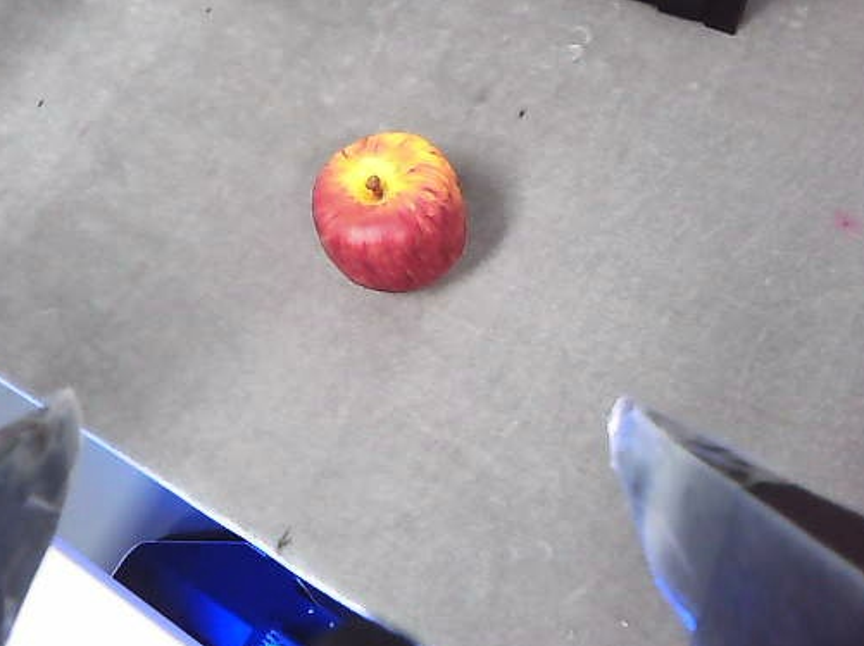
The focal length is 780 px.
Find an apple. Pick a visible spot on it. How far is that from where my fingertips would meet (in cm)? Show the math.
Where the fingertips would meet: pixel (351, 419), depth: about 13.4 cm
Apple: pixel (390, 211), depth: about 33.6 cm
Ahead = object depth - fingertip depth = 33.6 - 13.4 = 20.2 cm
Right of the fingertips: about 1.7 cm
Down from the fingertips: about -5.1 cm
Total distance = sqrt(ahead^2 + right^2 + down^2) = sqrt(20.2^2 + 1.7^2 + (-5.1)^2) = 20.9 cm
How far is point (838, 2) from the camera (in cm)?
39.9
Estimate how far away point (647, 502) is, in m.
0.121
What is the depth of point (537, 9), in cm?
44.1
